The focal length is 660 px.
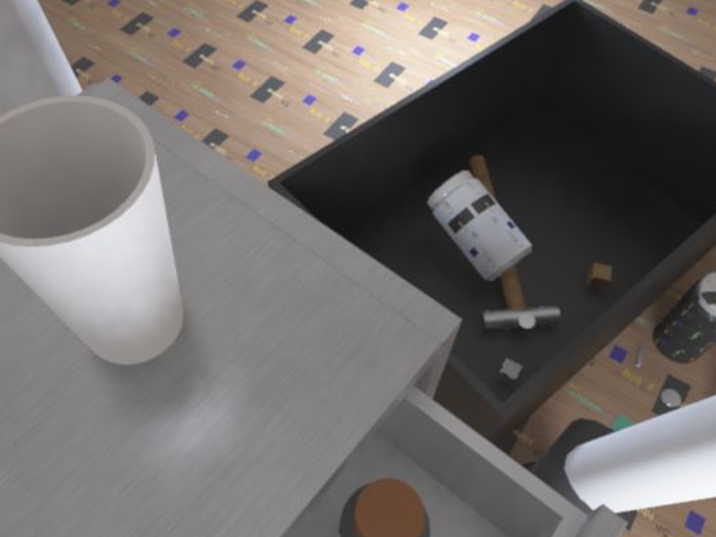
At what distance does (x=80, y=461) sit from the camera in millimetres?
273

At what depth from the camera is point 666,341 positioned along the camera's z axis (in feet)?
3.105

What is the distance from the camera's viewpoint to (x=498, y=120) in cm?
116.6

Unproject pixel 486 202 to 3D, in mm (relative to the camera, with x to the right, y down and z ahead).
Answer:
(181, -93, 951)

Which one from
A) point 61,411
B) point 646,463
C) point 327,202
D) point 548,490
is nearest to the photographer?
point 61,411

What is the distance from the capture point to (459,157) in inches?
45.56

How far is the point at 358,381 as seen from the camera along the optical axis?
0.298 meters

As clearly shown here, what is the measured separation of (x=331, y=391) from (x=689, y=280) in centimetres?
91.4

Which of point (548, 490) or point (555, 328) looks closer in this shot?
point (548, 490)

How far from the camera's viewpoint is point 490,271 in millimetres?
946

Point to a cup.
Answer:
(69, 190)

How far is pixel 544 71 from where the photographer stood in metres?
1.159

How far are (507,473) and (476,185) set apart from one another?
0.688 m

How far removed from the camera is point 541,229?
108.1 centimetres

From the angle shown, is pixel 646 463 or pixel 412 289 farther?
pixel 646 463

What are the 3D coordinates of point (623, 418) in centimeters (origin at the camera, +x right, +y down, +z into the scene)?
(35.9, 20.3, 91.8)

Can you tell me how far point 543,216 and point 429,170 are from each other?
0.655 ft

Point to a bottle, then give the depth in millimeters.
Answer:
(383, 534), 282 millimeters

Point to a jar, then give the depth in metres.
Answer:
[703,316], 0.867 metres

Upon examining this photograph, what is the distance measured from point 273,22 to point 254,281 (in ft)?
3.742
